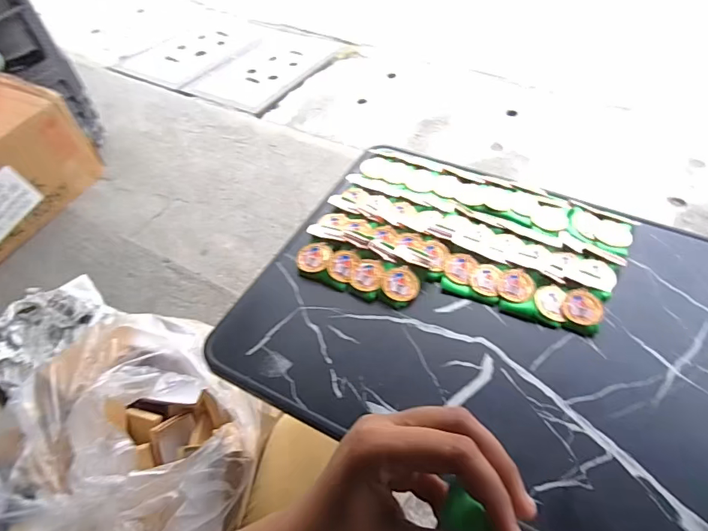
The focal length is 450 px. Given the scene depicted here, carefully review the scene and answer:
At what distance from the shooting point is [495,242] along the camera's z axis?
20.18 inches

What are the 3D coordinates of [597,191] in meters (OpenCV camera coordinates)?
(0.937, -0.284, 1.731)

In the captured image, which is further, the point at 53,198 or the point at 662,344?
the point at 53,198

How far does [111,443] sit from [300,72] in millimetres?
2172

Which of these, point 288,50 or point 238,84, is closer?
point 238,84

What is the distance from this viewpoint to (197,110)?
188.1cm

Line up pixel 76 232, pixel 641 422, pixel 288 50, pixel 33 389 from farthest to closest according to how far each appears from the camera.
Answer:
pixel 288 50 → pixel 76 232 → pixel 33 389 → pixel 641 422

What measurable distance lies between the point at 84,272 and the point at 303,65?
164.9cm

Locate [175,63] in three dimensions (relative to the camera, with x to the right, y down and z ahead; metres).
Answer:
(-0.916, -1.037, 2.342)

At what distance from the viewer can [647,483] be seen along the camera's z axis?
0.356m

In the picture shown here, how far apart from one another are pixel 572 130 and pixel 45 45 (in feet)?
6.521

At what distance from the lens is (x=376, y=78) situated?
88.06 inches

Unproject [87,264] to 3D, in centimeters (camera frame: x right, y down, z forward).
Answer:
(-65.5, -0.2, 112.3)

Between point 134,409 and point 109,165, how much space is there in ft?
4.563

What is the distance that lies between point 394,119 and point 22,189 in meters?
1.394

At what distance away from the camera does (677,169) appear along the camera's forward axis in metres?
1.745

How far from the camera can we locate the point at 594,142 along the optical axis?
6.189 ft

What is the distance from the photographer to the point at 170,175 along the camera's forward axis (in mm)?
1671

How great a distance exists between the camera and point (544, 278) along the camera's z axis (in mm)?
475

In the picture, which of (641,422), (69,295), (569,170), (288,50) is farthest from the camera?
(288,50)

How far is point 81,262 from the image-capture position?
1127mm

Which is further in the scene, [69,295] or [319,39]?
[319,39]

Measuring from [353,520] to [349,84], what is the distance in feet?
7.327
